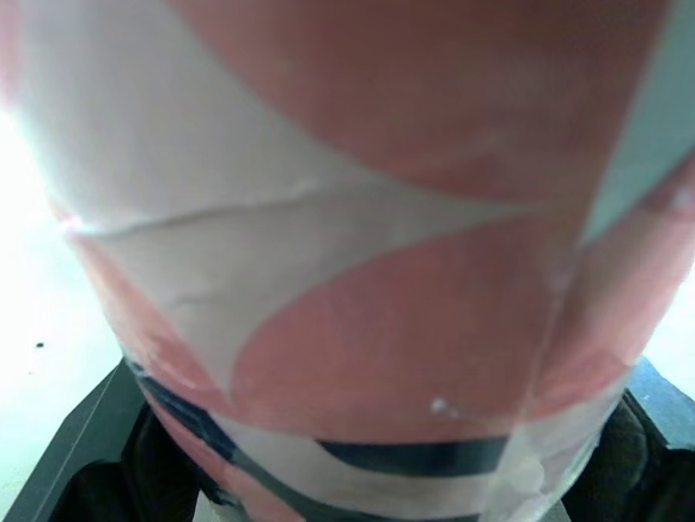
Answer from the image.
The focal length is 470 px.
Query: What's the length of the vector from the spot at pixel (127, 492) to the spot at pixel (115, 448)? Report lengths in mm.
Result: 7 millimetres
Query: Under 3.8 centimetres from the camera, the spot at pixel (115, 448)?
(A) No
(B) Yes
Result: (A)
